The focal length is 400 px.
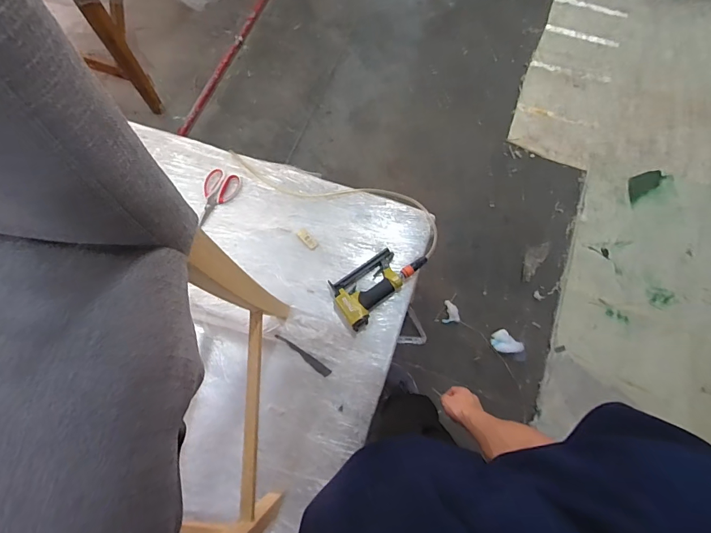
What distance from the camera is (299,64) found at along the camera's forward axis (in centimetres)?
222.7

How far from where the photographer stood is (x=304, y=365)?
975mm

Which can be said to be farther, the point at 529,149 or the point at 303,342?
the point at 529,149

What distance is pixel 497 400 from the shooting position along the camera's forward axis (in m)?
1.561

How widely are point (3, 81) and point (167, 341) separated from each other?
0.211 meters

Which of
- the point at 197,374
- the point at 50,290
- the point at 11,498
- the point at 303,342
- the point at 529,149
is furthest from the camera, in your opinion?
the point at 529,149

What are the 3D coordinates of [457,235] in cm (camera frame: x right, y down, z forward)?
(45.9, -13.9, 179.9)

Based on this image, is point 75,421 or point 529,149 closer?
point 75,421

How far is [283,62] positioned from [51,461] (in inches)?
91.48

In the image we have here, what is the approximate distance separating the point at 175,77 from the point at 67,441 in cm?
219.3

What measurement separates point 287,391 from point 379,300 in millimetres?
316

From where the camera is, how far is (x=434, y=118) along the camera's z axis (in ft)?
6.844

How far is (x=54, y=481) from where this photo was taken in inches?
10.78

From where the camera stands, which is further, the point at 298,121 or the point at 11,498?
the point at 298,121

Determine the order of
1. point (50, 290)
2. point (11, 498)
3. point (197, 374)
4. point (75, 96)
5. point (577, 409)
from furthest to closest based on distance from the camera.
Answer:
point (577, 409) → point (197, 374) → point (50, 290) → point (11, 498) → point (75, 96)

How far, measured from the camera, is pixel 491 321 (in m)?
1.630

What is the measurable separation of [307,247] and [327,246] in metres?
0.053

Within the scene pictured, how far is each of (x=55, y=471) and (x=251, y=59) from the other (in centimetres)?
233.3

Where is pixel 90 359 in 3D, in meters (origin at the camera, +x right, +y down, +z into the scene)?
(-0.200, 0.070, 0.302)

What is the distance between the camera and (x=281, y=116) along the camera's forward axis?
2.051m

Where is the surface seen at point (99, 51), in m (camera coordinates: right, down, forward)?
(-1.396, -1.171, 2.183)

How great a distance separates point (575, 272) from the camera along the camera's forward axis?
1.667 m

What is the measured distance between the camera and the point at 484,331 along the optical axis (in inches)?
63.42
